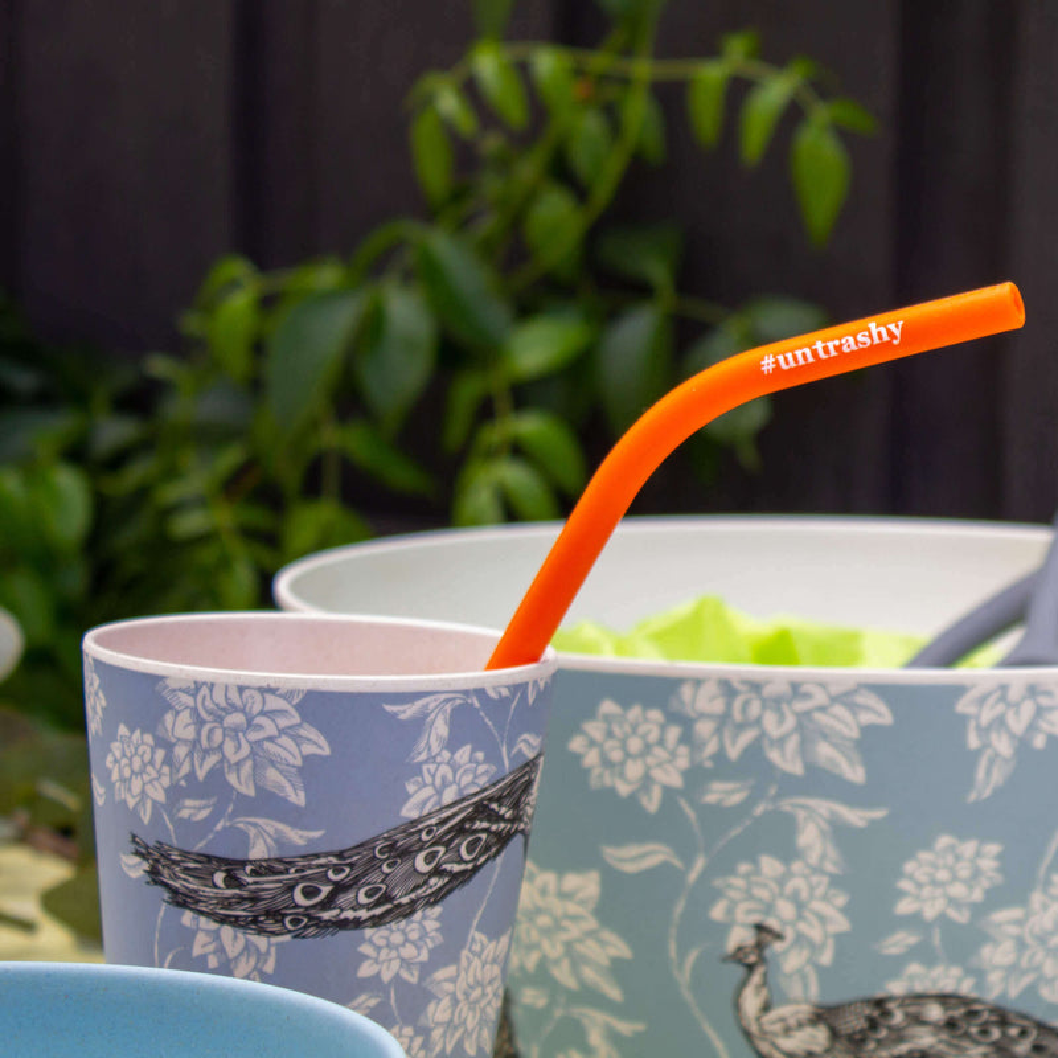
> how long is the thing, the cup rim at (308, 677)
Give it in inches. Number only.
3.3
> To pick up the orange silicone straw, how wide is it across? Give it in inches. Number only.
0.3
